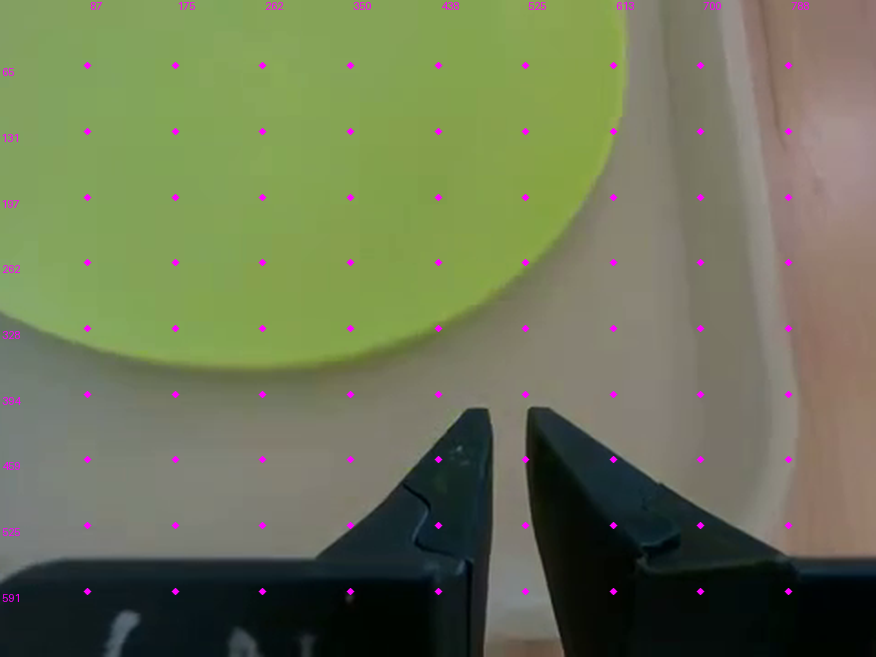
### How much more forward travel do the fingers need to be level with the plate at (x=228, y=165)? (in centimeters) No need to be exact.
10 centimeters

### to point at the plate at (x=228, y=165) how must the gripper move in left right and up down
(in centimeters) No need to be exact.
left 8 centimeters; up 4 centimeters

